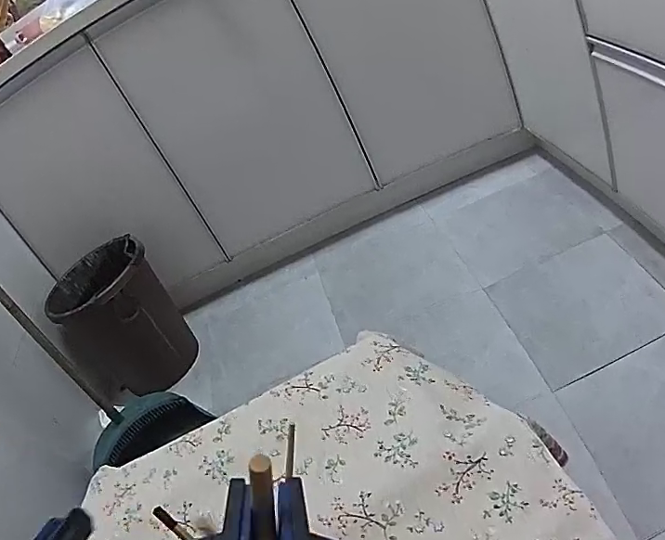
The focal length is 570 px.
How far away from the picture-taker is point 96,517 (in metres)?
0.648

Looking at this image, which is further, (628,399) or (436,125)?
(436,125)

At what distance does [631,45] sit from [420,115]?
0.610 meters

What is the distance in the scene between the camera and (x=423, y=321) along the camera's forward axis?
3.643 feet

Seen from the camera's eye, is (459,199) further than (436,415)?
Yes

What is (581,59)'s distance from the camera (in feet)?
3.046

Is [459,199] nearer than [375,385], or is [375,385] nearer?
[375,385]

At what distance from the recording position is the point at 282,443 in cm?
62.7

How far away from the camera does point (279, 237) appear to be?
1402mm

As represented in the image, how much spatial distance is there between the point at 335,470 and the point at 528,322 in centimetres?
56.9

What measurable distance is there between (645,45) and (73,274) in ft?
4.090

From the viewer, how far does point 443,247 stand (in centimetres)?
126.7

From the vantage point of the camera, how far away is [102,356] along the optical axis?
1156mm

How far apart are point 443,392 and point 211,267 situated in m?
0.902

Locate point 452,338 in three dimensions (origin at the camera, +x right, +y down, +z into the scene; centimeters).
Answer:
(22.5, 12.2, 104.6)

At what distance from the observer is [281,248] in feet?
4.662

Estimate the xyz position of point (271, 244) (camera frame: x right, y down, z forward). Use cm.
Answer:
(-14.9, -6.4, 140.7)
